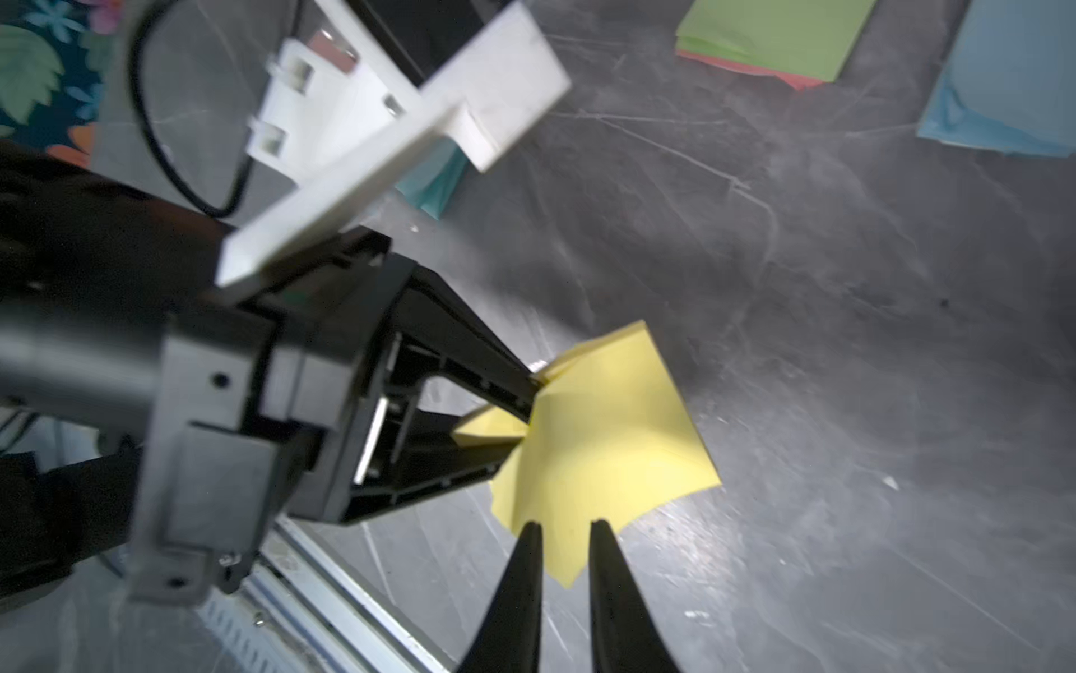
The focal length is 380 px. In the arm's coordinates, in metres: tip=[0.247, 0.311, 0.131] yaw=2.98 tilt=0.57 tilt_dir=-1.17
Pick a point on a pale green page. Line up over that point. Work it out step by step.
Pale green page: at (790, 36)
Spot straight below the gripper: (626, 429)
Error right in the picture ≈ 0.075 m
Error up in the picture ≈ 0.176 m
Picture right, in the arm's axes = (cos(yaw), sin(yaw)) = (cos(2.98), sin(2.98)) = (-0.987, 0.161)
Picture up, in the arm's axes = (-sin(yaw), cos(yaw)) = (-0.161, -0.987)
Move = error right * picture right + error up * picture up = 0.075 * (-0.987, 0.161) + 0.176 * (-0.161, -0.987) = (-0.102, -0.162) m
Target = tip + move = (0.247, 0.311) + (-0.102, -0.162) = (0.145, 0.149) m
Distance to move = sqrt((-0.102)^2 + (-0.162)^2) = 0.191 m
Lined up before moving (within 0.02 m)? 0.191 >= 0.02, so no
